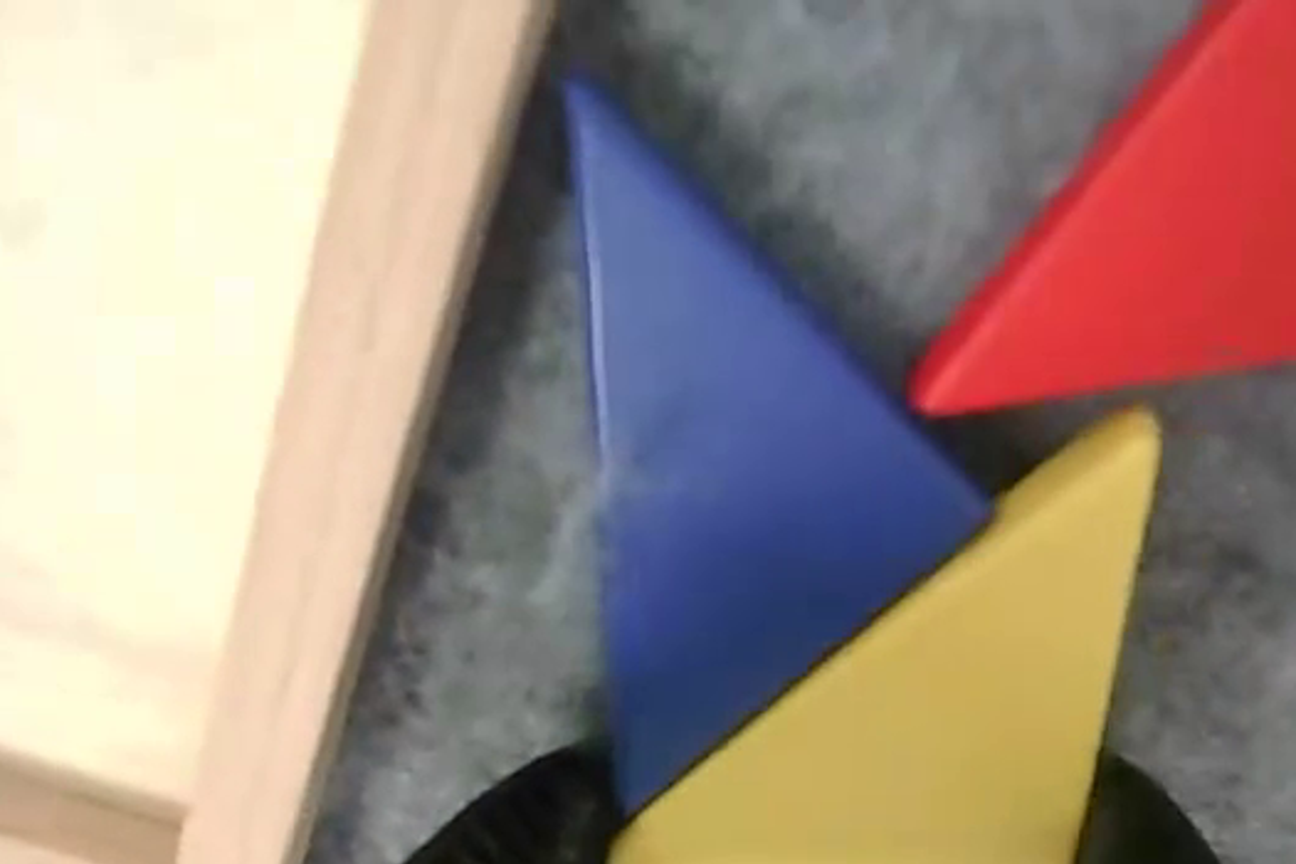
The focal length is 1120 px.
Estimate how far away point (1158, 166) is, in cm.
8.3
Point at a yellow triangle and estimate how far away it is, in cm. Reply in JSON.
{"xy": [892, 818], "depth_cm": 10.7}
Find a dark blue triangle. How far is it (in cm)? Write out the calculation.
Pixel: (722, 472)
Edges: (597, 449), (917, 427)
Apparent size = sqrt((917 - 597)^2 + (449 - 427)^2) = 321 px
Real size ≈ 2.7 cm
Distance = focal length * real size / apparent size = 1120 * 2.7 / 321 = 9.4 cm
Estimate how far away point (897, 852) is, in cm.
10.9
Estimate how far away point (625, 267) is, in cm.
8.8
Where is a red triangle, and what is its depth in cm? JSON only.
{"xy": [1287, 223], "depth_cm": 8.4}
